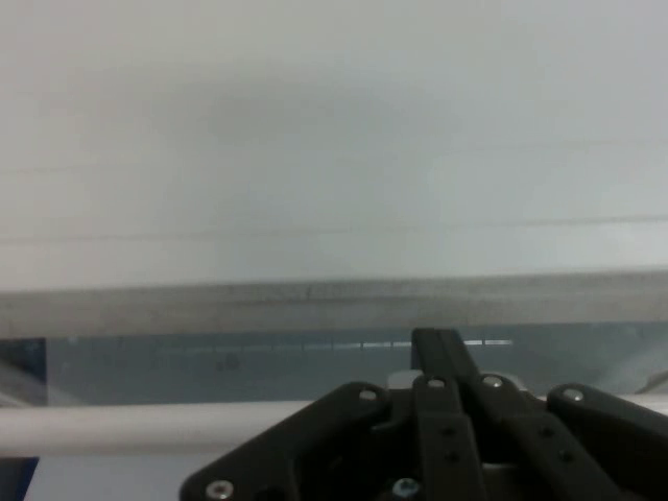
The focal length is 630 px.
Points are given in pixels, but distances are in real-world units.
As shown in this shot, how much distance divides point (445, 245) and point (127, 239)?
0.118 meters

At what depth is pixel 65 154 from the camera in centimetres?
25.5

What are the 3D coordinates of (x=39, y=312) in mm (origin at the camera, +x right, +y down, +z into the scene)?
(-113, 24, 244)

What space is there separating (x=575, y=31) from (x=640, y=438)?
197mm

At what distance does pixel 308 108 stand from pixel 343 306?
0.273ft

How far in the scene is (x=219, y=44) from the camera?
27.3 cm

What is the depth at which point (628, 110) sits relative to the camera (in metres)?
0.250

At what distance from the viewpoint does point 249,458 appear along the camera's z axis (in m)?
0.108

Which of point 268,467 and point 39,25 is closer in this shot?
point 268,467

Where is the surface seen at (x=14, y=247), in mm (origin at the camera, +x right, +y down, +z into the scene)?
(-120, -1, 239)

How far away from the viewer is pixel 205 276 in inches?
9.08

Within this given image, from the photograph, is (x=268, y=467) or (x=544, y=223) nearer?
(x=268, y=467)

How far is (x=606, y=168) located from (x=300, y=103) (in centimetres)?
12.2

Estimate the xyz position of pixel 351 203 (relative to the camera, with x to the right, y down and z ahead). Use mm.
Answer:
(6, -18, 240)

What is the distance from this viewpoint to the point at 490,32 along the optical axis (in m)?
0.268

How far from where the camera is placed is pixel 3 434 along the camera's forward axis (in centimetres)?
22.5

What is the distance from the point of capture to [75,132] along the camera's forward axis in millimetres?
259

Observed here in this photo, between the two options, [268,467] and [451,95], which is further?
[451,95]

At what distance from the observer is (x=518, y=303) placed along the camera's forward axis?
9.45 inches

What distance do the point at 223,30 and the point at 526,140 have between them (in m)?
0.137

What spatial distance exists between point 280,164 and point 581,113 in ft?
0.394
